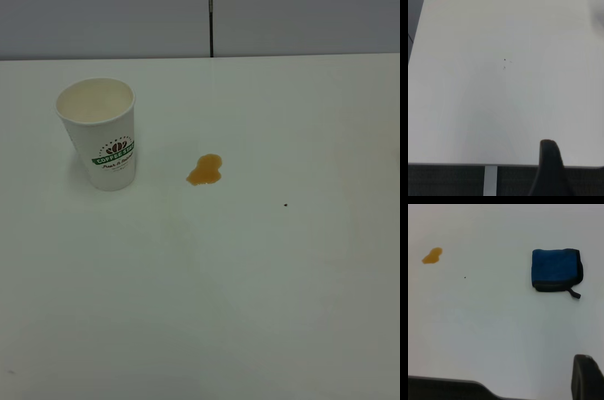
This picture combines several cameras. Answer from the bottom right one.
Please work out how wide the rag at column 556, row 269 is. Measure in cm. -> Around 11.6 cm, I'd say.
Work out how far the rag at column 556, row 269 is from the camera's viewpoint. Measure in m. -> The depth is 0.576 m.
